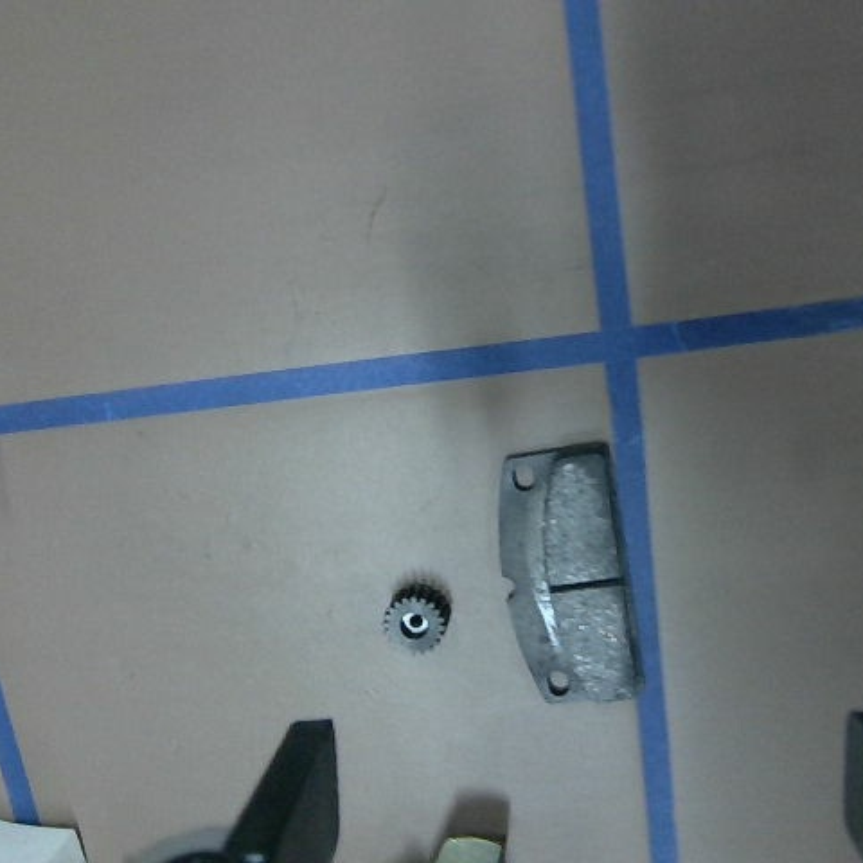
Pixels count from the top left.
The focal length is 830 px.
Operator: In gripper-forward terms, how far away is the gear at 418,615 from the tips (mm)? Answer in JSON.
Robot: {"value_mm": 125}
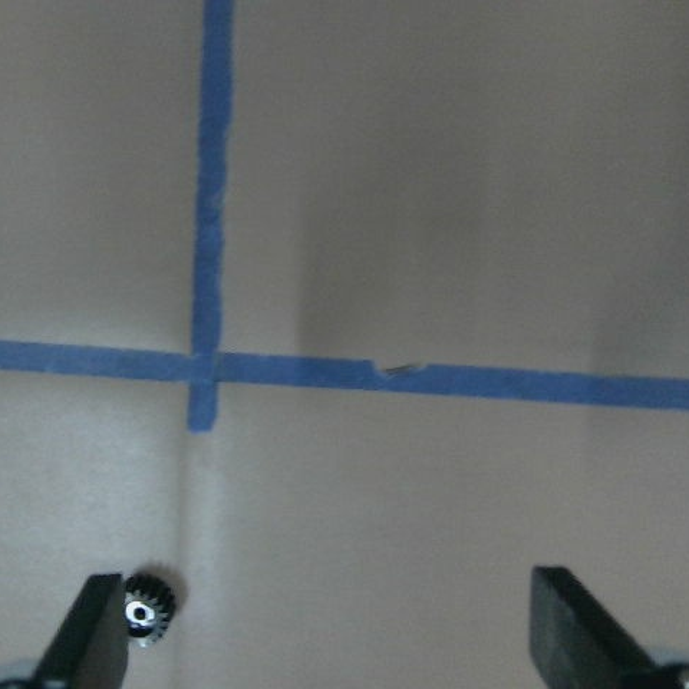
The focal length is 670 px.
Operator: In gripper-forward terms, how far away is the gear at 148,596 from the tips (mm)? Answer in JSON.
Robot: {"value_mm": 68}
